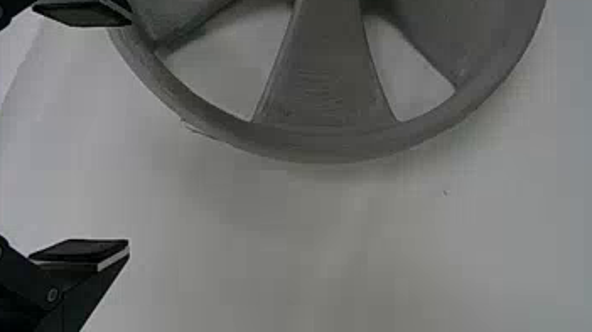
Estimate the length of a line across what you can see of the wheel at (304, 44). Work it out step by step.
Actual size ~ 24.3 cm
Edge pixels: (115, 44), (527, 44)
Size in the image = 527 - 115 = 412 px
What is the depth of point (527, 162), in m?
0.259
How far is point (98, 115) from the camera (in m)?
0.241
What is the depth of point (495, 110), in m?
0.263
